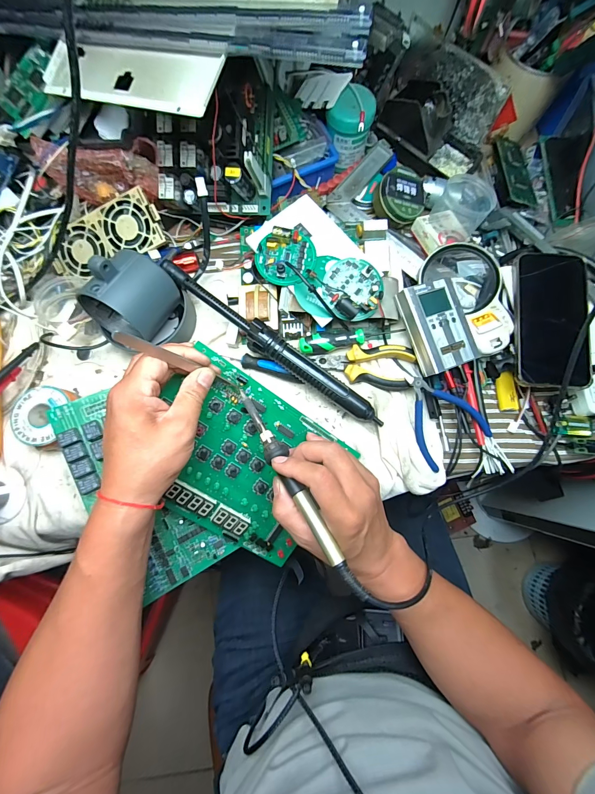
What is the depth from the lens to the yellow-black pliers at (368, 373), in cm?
39.5
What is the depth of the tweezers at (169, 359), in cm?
28.6
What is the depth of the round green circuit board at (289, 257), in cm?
38.2
